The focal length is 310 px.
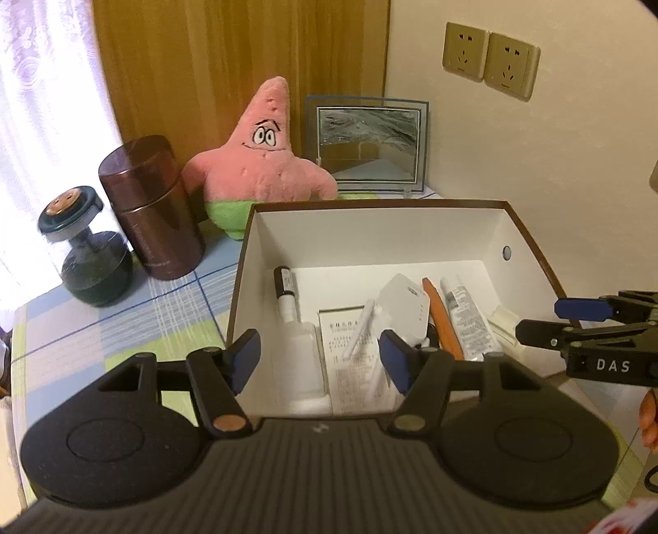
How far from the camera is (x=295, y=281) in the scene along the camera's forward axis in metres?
0.425

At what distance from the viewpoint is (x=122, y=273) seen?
387 mm

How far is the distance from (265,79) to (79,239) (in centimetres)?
37.2

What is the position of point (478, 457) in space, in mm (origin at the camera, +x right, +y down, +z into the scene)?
(31, 38, 45)

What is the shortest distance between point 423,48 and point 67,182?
64.5 centimetres

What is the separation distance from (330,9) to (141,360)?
1.830 feet

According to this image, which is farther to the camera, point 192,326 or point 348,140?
point 348,140

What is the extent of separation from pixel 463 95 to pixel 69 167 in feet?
2.132

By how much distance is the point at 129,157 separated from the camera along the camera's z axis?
0.323 metres

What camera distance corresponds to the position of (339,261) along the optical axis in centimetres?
43.3

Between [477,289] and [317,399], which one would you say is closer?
[317,399]

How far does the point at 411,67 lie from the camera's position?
1.579 feet

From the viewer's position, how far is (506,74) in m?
0.329

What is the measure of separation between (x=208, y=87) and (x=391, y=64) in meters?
0.365

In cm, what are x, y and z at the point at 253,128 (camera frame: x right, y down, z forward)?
(-9.8, -20.1, 42.1)

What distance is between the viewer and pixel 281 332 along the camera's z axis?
36.8 centimetres

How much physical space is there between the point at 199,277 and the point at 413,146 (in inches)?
16.85

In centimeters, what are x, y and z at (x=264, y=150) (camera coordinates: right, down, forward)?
(-7.8, -15.9, 41.1)

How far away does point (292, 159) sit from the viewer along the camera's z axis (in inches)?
17.25

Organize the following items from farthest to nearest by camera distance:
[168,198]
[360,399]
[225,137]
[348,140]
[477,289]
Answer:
[348,140] > [225,137] > [477,289] > [168,198] > [360,399]

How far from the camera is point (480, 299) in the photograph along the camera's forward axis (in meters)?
0.397

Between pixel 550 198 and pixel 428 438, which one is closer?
pixel 428 438

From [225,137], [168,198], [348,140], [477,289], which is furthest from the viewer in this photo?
[348,140]
